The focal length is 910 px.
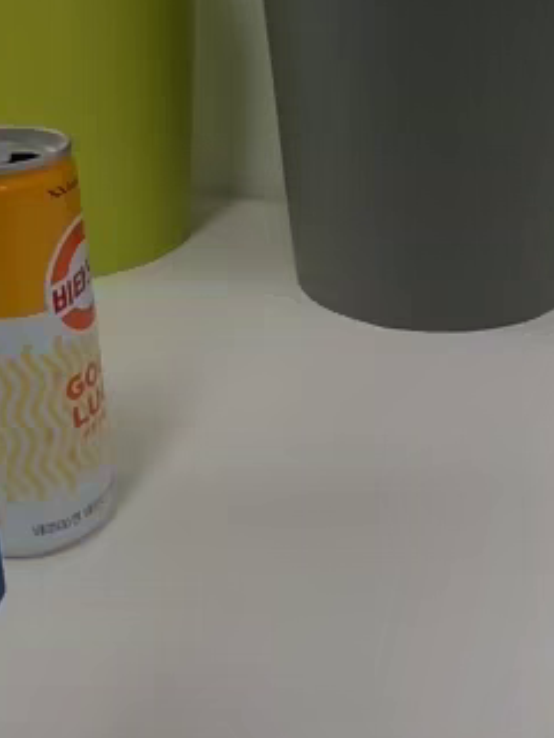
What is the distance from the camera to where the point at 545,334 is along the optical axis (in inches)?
17.61

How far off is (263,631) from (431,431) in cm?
12.7

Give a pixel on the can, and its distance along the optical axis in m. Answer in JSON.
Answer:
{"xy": [8, 339], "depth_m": 0.272}

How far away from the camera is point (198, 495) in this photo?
1.118 feet

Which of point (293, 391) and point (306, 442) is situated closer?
point (306, 442)

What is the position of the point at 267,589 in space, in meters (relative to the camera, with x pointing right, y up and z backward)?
(-0.003, -0.070, -0.296)

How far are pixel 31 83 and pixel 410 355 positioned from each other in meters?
0.240

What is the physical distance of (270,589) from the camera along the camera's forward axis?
0.296 meters

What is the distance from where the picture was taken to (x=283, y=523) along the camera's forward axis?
0.325m

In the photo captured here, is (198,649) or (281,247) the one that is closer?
(198,649)

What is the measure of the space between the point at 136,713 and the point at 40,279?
0.407ft

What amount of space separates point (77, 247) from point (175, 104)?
27.3 cm

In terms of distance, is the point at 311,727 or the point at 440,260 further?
the point at 440,260

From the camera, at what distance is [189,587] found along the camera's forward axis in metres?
0.299

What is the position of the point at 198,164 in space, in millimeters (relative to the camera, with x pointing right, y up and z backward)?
(-57, 150, -654)

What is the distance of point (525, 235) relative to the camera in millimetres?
431

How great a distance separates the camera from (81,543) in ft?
1.049

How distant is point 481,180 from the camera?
410 mm
